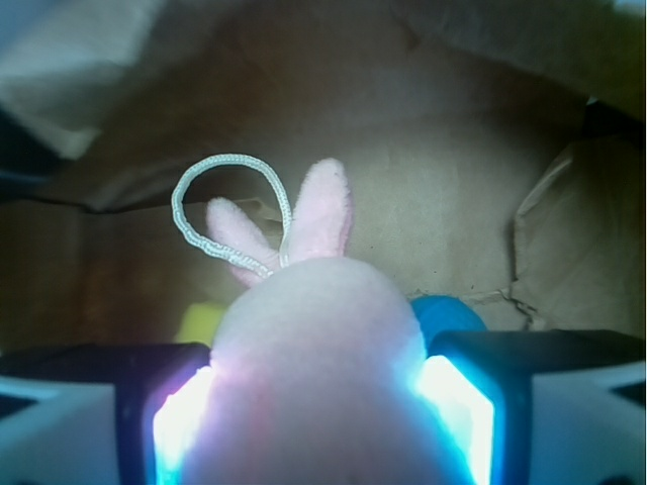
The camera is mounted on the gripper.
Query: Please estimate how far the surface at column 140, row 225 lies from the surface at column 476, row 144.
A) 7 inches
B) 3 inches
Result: A
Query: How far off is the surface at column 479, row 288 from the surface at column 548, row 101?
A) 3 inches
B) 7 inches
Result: A
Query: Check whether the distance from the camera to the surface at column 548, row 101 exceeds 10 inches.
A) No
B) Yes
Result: A
